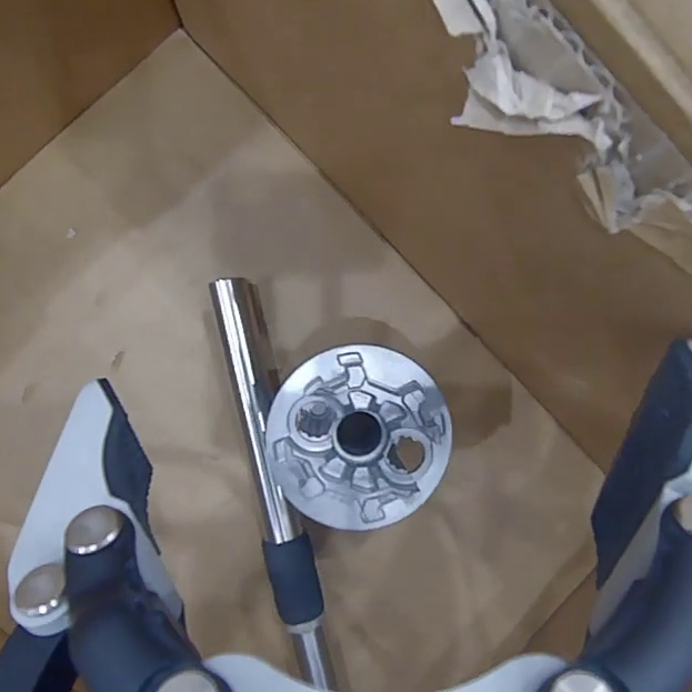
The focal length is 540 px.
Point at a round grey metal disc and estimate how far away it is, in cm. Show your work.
Pixel: (359, 425)
Opposite edges: (267, 437), (451, 437)
Span in pixels = 451 - 267 = 184 px
True span: about 6.1 cm
Distance from the camera = focal length * true span / span in pixels = 540 * 6.1 / 184 = 17.9 cm
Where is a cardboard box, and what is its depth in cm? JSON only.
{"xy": [22, 91], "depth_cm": 16.2}
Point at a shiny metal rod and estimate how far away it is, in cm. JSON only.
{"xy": [254, 377], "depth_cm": 19.1}
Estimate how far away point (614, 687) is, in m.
0.057
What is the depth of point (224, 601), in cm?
20.8
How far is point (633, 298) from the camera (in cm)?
11.3
